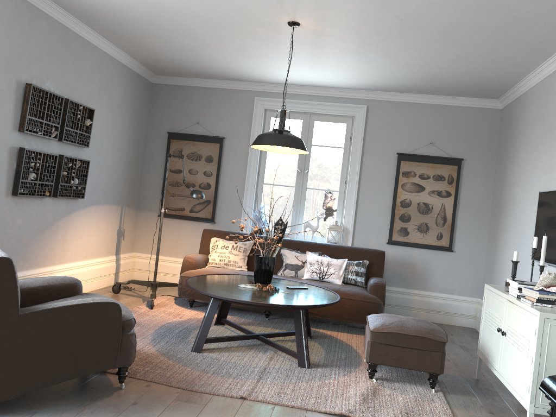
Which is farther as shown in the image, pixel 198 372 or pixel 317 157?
pixel 317 157

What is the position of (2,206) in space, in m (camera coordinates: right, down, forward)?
(-2.28, 0.01, 3.98)

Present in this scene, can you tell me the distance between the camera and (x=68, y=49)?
4.61 metres

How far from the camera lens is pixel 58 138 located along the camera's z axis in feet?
15.1

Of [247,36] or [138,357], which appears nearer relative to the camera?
[138,357]

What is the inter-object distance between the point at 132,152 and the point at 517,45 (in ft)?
14.6

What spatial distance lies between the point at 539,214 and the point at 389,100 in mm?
2457

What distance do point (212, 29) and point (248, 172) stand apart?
2.17m

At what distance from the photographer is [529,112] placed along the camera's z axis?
4.83 meters

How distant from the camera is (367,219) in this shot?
6.01 meters

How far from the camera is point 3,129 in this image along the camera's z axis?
389cm

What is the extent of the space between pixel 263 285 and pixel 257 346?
50cm

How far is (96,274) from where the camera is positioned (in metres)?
5.51

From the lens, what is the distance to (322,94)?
6114mm

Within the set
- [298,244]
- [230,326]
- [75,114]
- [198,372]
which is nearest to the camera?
[198,372]

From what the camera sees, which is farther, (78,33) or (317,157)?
(317,157)

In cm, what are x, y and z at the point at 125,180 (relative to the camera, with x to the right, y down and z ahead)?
(-191, -31, 604)

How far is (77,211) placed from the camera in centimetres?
507

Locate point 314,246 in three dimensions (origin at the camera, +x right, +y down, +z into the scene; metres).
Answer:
(0.42, 0.47, 5.51)

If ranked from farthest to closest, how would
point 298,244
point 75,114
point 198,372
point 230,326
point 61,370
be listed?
point 298,244
point 75,114
point 230,326
point 198,372
point 61,370

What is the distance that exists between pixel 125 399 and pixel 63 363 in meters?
0.41

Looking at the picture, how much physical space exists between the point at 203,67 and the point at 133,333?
3.77 metres

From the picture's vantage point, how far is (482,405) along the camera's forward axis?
326 centimetres
